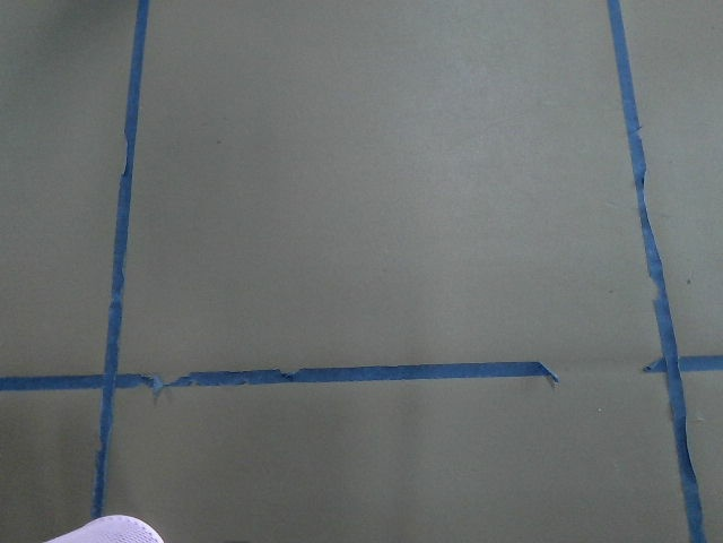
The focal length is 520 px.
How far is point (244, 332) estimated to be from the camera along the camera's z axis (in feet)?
1.259

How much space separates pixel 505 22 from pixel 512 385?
0.967 feet

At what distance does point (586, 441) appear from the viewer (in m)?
0.352

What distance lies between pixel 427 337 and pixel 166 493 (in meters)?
0.211

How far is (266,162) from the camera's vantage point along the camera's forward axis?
41.6cm

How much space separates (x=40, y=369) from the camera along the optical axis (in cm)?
38.5

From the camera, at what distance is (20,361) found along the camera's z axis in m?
0.388

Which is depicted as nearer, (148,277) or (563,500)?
(563,500)

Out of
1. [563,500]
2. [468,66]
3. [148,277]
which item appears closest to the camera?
[563,500]

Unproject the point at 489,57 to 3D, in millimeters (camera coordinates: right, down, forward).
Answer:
(104, -174, 427)

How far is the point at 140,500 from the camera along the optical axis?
0.359m

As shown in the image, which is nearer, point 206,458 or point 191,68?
point 206,458

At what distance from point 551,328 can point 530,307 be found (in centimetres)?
2.1

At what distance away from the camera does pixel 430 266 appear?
0.387 m

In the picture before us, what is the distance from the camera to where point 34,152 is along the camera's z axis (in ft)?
1.410

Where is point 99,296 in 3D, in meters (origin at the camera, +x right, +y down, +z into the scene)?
(-0.199, 0.021, 0.396)

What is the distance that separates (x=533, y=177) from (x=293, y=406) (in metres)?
0.248

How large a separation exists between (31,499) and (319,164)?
1.041 ft

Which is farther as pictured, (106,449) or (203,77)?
(203,77)

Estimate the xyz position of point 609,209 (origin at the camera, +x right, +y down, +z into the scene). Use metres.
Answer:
(0.184, -0.045, 0.390)

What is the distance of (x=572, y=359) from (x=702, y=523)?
0.422 ft

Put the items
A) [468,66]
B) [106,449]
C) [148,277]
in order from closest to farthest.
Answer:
1. [106,449]
2. [148,277]
3. [468,66]

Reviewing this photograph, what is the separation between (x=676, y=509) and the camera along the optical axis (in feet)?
1.111
